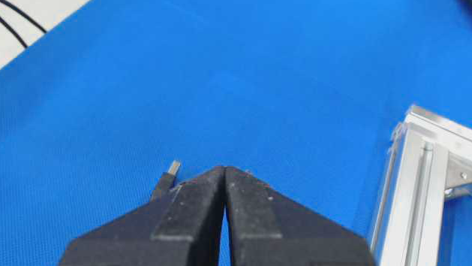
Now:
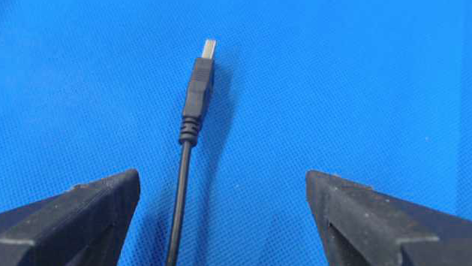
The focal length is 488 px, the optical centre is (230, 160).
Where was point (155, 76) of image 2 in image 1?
[131, 179]
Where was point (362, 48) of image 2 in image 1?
[285, 186]
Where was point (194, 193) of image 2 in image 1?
out of view
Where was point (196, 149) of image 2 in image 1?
hidden
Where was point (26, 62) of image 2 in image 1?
[38, 152]
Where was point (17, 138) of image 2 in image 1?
[19, 206]
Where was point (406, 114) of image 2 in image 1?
hidden
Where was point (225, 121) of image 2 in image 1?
hidden
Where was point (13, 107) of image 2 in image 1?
[21, 182]
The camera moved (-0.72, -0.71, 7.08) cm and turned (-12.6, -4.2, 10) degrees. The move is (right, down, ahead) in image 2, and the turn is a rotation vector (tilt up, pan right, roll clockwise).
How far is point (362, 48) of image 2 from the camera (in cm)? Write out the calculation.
In image 1: (285, 186)
Lens distortion: small
Without the rotation = (285, 186) rotated by (12.6, 4.2, -10) degrees = (317, 65)
Shift in x = 317 - 362 = -45 px
Pixels from centre = 317 - 230 = 87 px
Depth = (focal length * move right - pixels from centre * move ahead) / shift = (488 * (-0.72) - 87 * 7.08) / (-45) = (-351.36 - 615.96) / (-45) = -967.32 / (-45) = 21.5 cm
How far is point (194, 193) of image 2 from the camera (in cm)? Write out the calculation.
In image 1: out of view, so can't triangulate
Depth: about 17.7 cm
